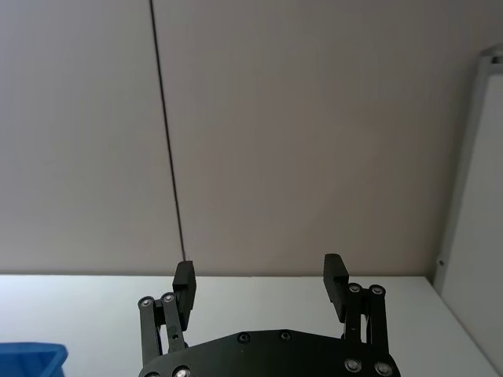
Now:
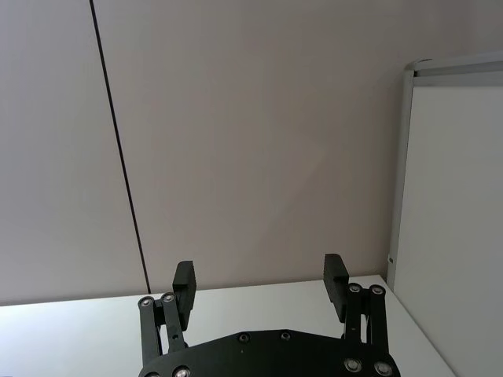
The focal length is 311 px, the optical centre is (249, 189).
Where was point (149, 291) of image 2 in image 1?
hidden
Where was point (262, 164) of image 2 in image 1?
[309, 152]
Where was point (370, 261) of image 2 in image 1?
[415, 262]
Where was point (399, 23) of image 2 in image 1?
[481, 0]
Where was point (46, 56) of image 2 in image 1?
[98, 31]
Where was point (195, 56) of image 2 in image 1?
[247, 34]
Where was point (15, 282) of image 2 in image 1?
[58, 253]
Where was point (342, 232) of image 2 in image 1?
[388, 229]
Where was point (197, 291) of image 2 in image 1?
[231, 278]
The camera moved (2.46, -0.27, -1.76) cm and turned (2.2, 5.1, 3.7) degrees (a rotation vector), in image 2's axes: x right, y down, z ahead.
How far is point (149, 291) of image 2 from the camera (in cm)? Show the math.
Same point in image 1: hidden, so can't triangulate
Estimated depth ≈ 57.5 cm
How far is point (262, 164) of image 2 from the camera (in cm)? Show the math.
Same point in image 1: (309, 152)
Lens distortion: small
Without the rotation = (309, 152) rotated by (-2.2, -5.1, -3.7) degrees = (278, 162)
Disparity in x = 278 − 262 = 16 px
Pixels from centre = 278 − 249 = 29 px
Depth = (focal length × move right − pixels from centre × move ahead) ÷ disparity = (311 × 2.46 − 29 × (-1.76)) ÷ 16 = (765.06 − (-51.04)) ÷ 16 = 816.1 ÷ 16 = 51.0 cm
